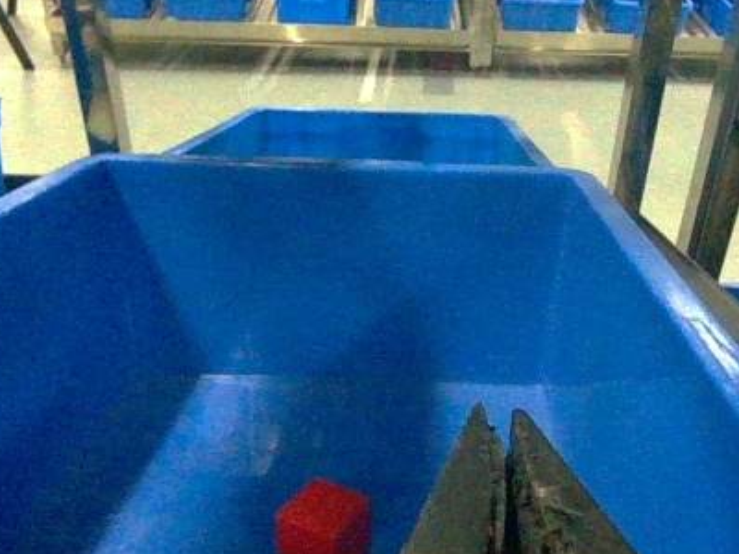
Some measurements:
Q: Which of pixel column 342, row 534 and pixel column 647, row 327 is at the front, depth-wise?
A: Pixel column 647, row 327.
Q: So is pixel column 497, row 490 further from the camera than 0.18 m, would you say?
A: No.
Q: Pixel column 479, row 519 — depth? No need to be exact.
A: Around 0.08 m.
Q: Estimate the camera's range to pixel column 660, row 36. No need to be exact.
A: Around 0.84 m.
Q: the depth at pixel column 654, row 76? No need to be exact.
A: Around 0.85 m.
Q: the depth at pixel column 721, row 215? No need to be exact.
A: Around 0.86 m.
